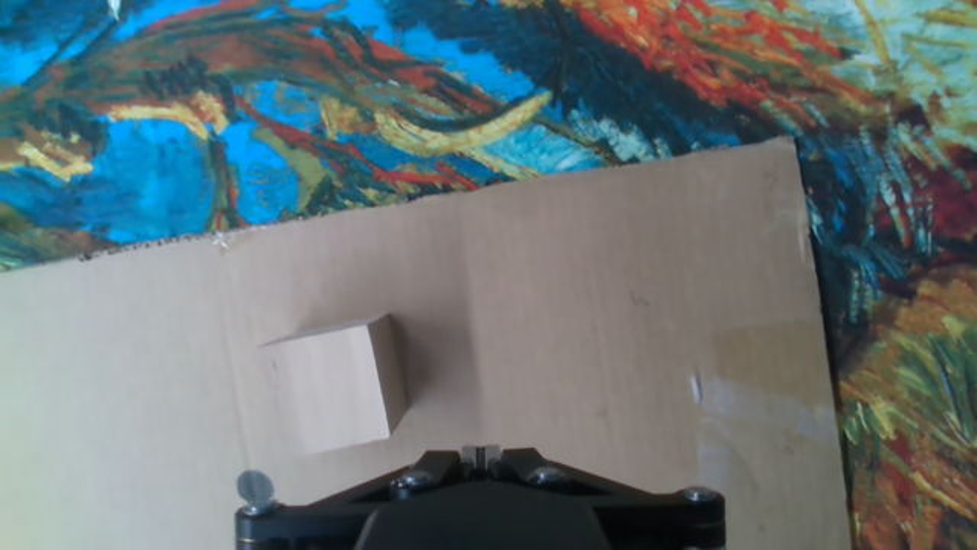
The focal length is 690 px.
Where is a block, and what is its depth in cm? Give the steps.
Position in the image: (341, 391)
Opposite edges: (276, 399), (402, 373)
Size in the image = sqrt((402 - 276)**2 + (399 - 373)**2) = 129 px
Real size ~ 7.2 cm
Depth = focal length * real size / size in the image = 690 * 7.2 / 129 = 38.5 cm
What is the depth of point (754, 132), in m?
0.408
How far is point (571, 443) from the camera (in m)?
0.415
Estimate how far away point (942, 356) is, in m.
0.410
